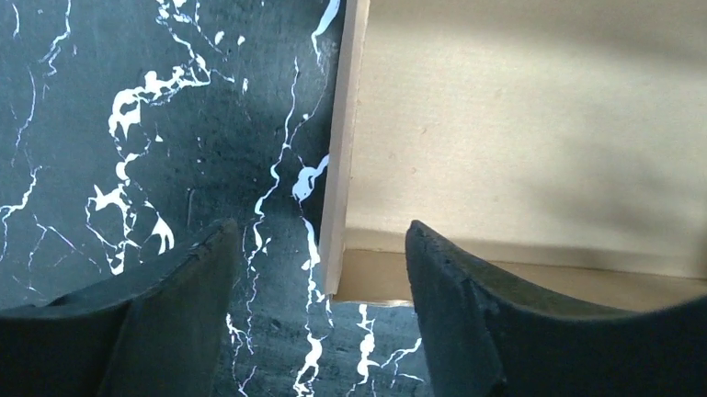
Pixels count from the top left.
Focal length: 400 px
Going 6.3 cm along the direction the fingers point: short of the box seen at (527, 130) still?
yes
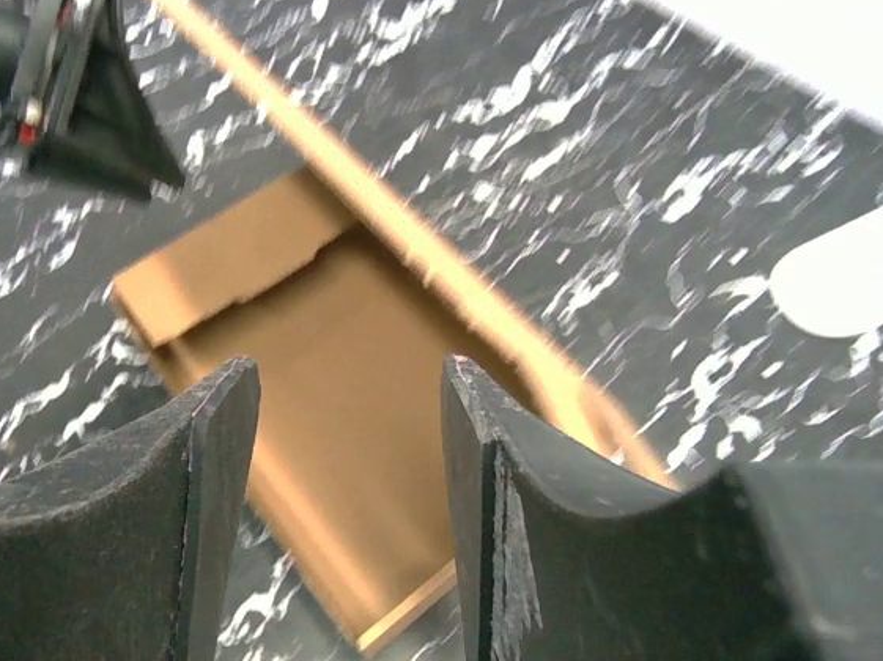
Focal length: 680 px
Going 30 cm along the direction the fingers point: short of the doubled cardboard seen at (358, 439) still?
no
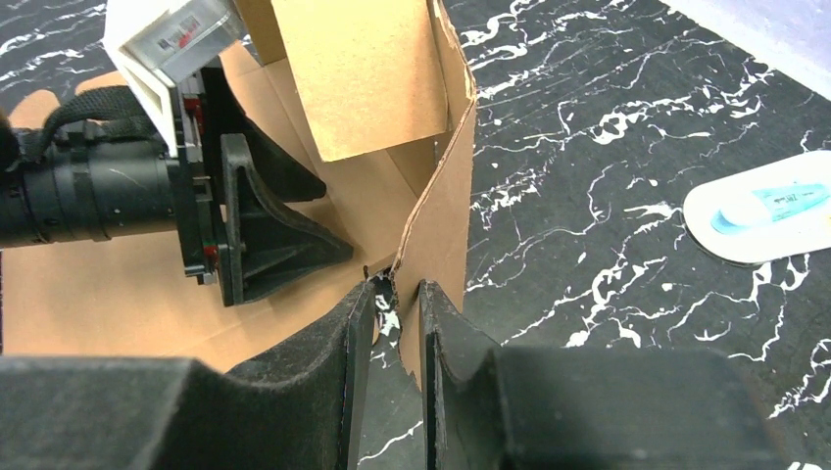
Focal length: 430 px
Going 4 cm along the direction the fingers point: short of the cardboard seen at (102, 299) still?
yes
